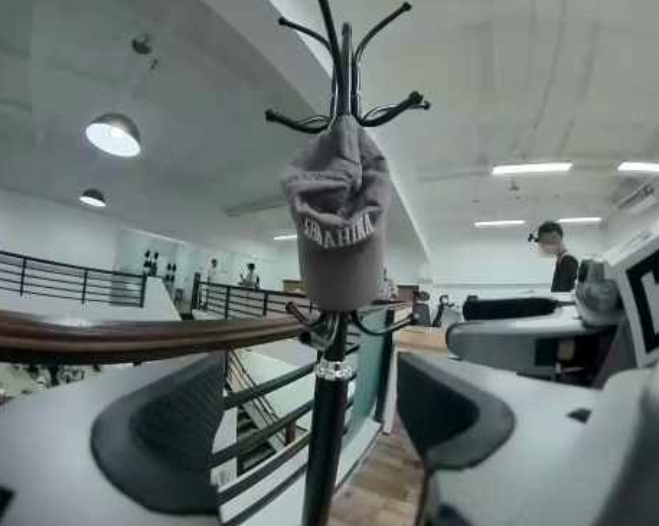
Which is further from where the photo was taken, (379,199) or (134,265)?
(134,265)

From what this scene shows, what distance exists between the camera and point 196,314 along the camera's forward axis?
5356mm

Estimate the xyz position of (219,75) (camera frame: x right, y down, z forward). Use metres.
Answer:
(-1.263, -2.222, 1.872)

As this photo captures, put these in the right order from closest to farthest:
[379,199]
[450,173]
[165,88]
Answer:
[379,199], [165,88], [450,173]

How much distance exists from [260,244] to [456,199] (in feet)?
18.400

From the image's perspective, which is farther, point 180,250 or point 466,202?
point 180,250

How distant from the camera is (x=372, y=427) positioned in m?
1.449

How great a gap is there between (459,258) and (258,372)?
228.00 inches

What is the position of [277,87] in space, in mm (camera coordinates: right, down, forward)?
(-605, -2159, 2157)

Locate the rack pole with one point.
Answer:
(319,474)

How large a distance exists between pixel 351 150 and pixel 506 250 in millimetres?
6708

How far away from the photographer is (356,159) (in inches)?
9.88

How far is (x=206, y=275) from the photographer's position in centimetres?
581.5

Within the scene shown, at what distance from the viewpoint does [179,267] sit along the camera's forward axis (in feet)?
18.454

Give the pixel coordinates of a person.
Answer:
(563,257)

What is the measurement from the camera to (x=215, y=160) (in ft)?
12.102

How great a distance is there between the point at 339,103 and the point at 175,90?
10.516ft

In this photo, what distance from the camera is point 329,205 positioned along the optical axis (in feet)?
0.748

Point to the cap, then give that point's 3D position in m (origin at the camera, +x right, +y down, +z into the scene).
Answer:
(336,211), at (0.008, -0.056, 0.230)

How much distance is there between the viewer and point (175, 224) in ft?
15.860
